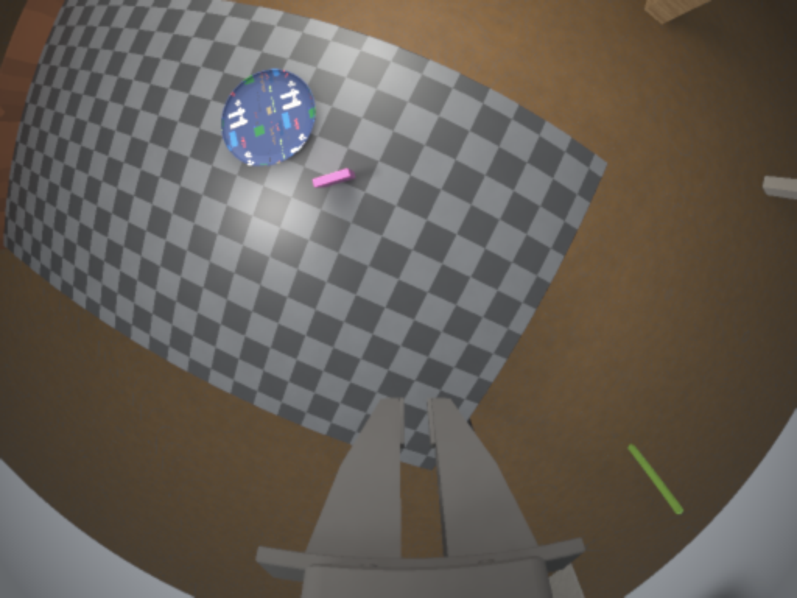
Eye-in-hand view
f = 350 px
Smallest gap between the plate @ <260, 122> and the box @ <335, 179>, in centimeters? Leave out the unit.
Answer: 6
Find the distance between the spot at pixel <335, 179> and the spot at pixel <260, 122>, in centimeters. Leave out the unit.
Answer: 18
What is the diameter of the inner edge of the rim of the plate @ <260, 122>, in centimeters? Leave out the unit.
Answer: 15
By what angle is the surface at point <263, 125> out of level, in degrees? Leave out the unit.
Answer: 0
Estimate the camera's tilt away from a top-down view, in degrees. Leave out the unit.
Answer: 18
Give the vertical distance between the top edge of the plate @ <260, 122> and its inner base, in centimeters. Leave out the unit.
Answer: 1
